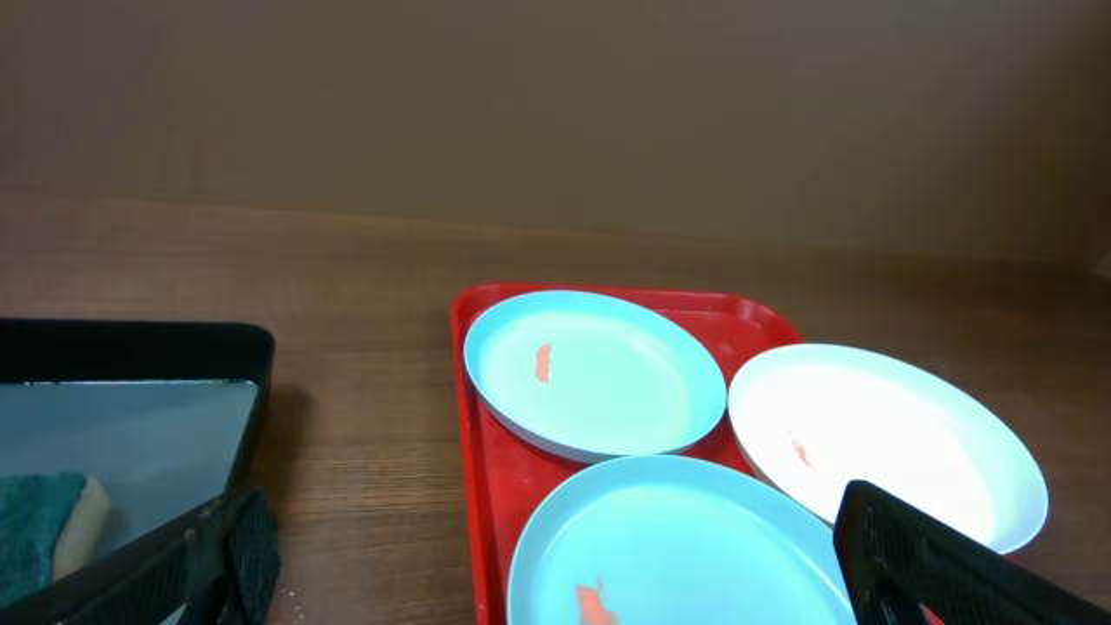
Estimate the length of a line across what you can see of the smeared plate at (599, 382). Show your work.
True size ≈ 18.2 cm
Edges: (464, 353), (725, 405)
Size in pixels = √((725 - 464)² + (405 - 353)²) = 266 px
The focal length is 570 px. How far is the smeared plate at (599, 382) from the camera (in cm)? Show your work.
Distance = focal length · true size / size in pixels = 570 · 18.2 / 266 = 39.0 cm
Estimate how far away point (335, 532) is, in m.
0.278
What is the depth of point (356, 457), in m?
0.319
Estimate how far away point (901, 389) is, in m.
0.415
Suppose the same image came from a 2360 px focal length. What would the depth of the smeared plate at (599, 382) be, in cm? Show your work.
Distance = focal length · true size / size in pixels = 2360 · 18.2 / 266 = 161.5 cm
